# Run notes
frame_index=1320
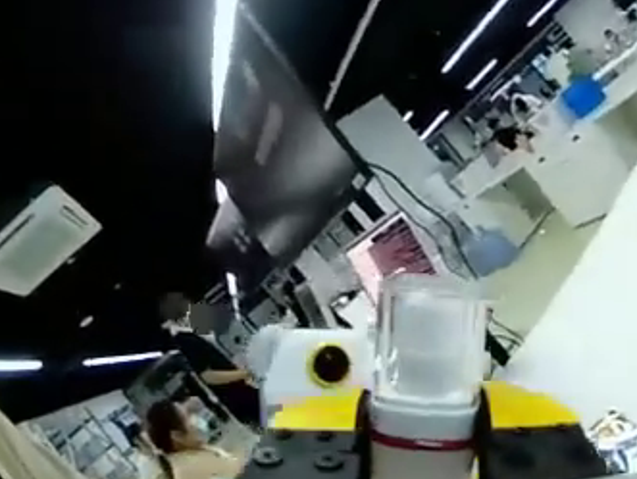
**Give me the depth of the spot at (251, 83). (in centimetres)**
approximately 65.5 cm

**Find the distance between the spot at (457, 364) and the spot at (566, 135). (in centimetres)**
approximately 288.3 cm

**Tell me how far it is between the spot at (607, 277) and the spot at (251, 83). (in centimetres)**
approximately 75.0 cm

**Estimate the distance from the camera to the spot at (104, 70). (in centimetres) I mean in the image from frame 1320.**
approximately 195.8 cm

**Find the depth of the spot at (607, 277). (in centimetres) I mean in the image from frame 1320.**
approximately 62.3 cm

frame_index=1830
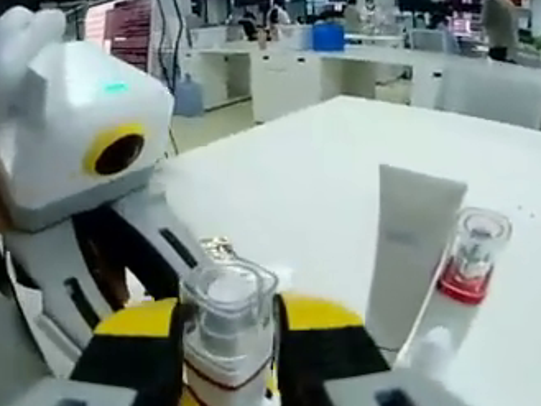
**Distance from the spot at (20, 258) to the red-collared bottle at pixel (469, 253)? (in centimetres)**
approximately 23.9 cm

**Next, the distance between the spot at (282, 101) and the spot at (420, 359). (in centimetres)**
approximately 295.5 cm

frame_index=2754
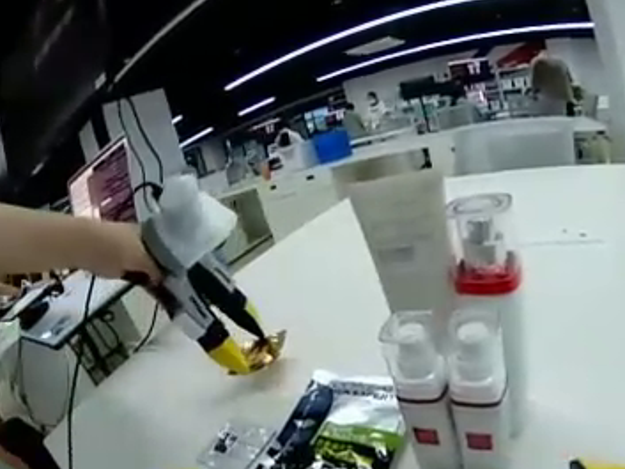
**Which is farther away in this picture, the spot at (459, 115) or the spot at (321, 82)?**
the spot at (321, 82)

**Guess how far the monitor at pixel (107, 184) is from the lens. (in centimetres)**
approximately 67.8 cm

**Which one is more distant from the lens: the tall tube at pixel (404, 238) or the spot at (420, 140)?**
the spot at (420, 140)

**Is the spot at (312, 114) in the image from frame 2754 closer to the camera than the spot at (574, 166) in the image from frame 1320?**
no

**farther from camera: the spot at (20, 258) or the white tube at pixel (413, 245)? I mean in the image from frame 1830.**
the white tube at pixel (413, 245)

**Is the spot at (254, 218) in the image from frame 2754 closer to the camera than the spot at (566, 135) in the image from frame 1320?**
no

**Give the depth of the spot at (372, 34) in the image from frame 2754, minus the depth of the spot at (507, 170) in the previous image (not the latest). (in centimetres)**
422.8 cm

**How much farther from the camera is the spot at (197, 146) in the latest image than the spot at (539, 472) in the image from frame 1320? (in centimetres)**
554.0 cm

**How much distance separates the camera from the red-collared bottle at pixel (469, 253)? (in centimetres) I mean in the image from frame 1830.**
approximately 19.1 cm

